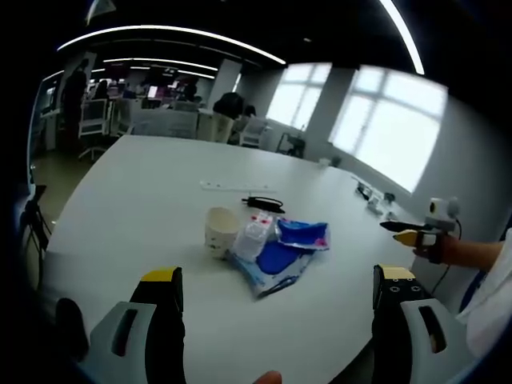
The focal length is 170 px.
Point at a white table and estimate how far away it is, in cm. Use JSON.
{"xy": [145, 192], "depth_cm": 37.8}
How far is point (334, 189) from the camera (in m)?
1.01
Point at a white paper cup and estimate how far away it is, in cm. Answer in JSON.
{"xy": [221, 230], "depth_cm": 27.3}
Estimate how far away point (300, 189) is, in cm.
79.8
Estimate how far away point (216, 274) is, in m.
0.27
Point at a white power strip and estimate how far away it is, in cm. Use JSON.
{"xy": [228, 186], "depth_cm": 57.6}
